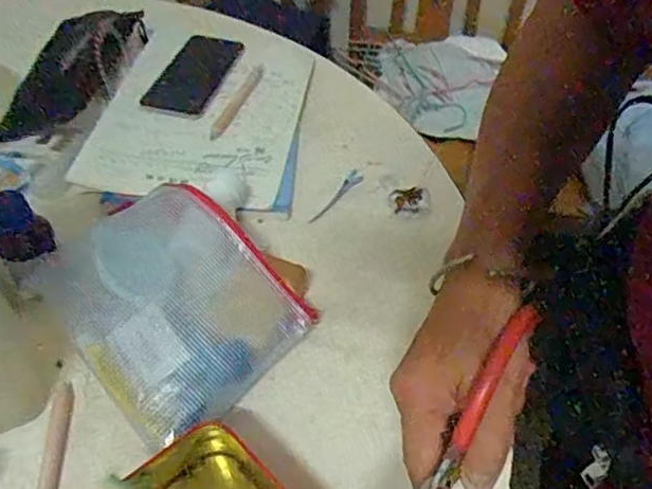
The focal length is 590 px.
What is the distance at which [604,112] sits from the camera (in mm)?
375

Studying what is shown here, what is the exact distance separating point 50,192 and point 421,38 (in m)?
0.871

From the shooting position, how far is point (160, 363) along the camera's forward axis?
43.3 centimetres

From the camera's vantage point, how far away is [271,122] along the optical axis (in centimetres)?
65.6

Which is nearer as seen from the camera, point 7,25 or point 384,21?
point 7,25

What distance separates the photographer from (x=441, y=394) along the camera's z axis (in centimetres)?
30.9

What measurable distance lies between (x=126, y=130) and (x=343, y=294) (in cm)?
30.5

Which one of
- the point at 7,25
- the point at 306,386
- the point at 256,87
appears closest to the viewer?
the point at 306,386

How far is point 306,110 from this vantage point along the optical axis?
676 millimetres

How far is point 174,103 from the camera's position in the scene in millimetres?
678

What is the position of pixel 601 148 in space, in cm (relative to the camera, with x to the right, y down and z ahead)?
(18.2, -6.3, 38.3)

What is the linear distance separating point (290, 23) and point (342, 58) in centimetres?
14.9

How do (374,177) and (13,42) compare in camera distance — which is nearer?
(374,177)

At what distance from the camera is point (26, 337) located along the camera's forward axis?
0.455 meters

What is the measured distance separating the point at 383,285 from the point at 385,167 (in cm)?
15.1

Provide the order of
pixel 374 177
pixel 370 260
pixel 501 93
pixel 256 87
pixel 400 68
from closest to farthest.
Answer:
1. pixel 501 93
2. pixel 370 260
3. pixel 374 177
4. pixel 256 87
5. pixel 400 68

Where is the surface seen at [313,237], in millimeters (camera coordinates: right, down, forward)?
(-12, -7, 567)

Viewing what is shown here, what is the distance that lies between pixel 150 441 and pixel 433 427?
0.214 m

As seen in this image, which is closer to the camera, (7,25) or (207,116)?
(207,116)

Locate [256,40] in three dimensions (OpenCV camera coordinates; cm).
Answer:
(-9.3, -27.4, 79.1)

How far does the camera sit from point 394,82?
120.3cm

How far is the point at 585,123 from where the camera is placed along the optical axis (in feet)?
1.253

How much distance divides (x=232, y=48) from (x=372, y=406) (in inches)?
19.78
